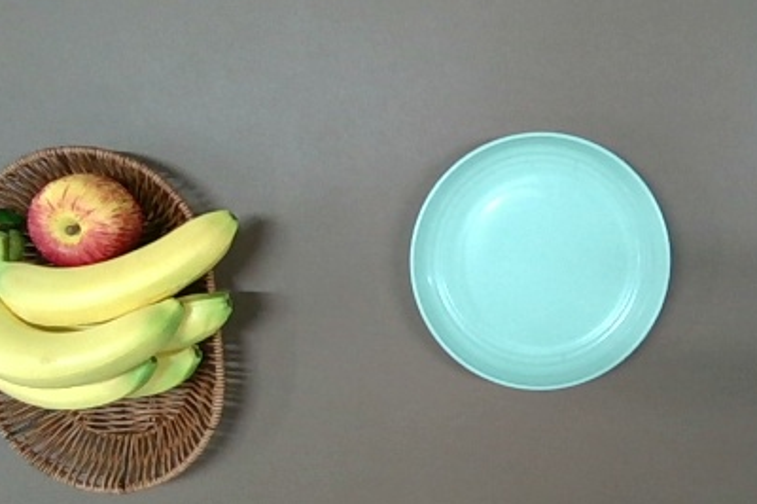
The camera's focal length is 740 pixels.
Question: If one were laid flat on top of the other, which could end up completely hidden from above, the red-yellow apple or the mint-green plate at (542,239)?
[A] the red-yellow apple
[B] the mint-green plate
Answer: [A]

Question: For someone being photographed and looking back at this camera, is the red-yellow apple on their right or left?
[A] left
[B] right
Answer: [B]

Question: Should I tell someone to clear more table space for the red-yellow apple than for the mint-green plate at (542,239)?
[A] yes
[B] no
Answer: [B]

